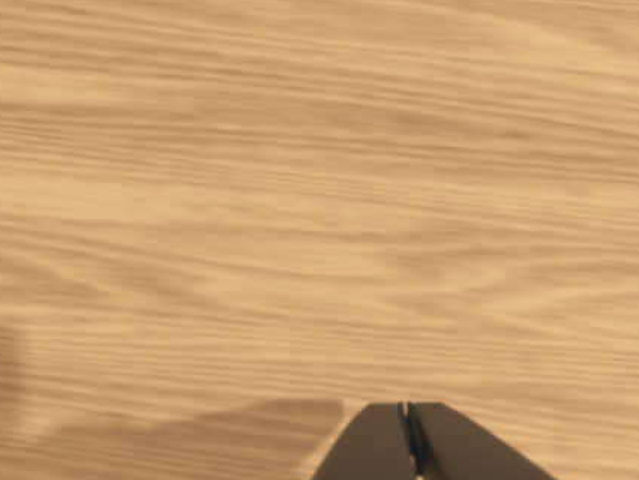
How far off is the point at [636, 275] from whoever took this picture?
About 5.5 in.
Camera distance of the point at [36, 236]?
About 6.3 in.
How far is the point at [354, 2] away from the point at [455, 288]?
About 3.5 in.
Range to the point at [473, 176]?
About 5.7 in.
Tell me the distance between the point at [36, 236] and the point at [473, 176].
About 5.3 in.
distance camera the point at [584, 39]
About 5.5 in.
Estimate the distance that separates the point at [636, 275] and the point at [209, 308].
About 5.1 in.
